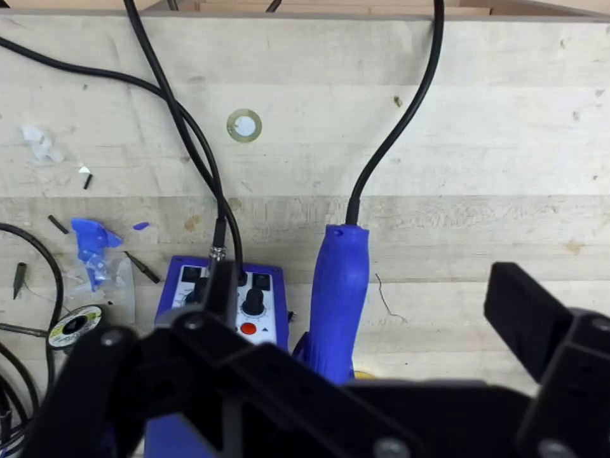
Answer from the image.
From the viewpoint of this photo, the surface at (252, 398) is 0.087 m away.
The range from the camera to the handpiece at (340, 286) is 0.330 m.
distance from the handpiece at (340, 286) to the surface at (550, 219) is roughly 0.222 m
